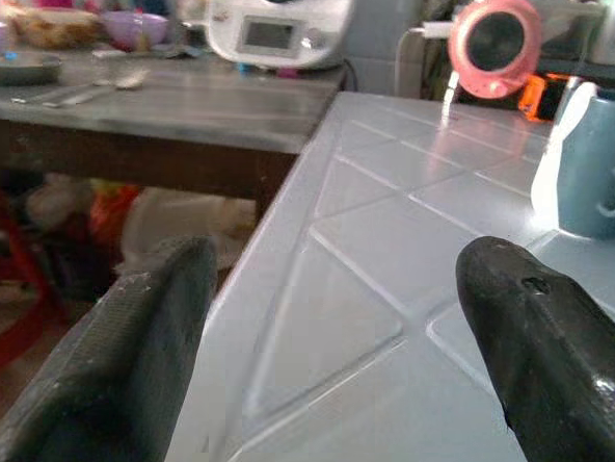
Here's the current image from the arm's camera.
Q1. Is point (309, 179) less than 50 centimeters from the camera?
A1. Yes.

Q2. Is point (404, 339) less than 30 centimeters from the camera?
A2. Yes.

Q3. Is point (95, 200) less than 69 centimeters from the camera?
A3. No.

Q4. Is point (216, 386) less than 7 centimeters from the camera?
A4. No.

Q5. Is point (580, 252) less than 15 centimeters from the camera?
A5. No.

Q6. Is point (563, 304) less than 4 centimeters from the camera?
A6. No.

